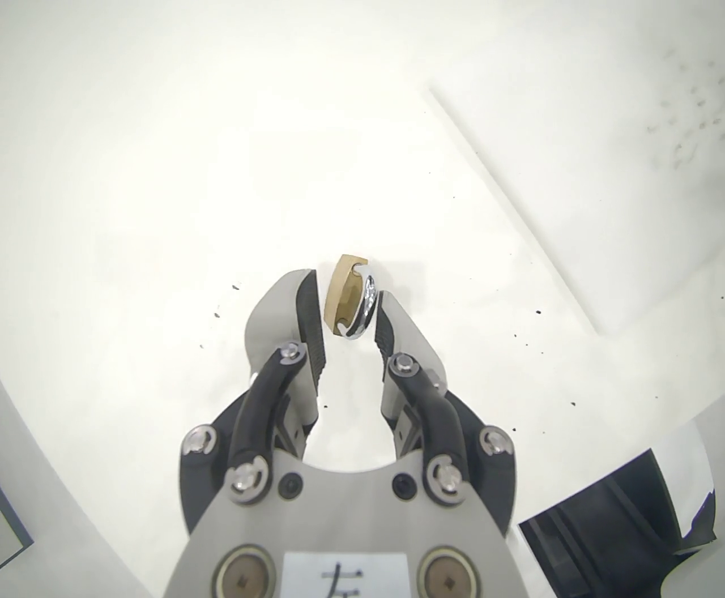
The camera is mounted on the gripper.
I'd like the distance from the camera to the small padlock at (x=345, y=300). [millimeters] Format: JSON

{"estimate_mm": 134}

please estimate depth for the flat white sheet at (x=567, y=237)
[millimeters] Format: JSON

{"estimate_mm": 166}

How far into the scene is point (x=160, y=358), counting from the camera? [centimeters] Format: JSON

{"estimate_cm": 18.7}

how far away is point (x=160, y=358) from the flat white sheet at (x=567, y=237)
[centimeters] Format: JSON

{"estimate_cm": 28.6}

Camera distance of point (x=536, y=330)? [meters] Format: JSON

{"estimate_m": 0.175}

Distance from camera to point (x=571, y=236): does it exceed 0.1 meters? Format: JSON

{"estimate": true}

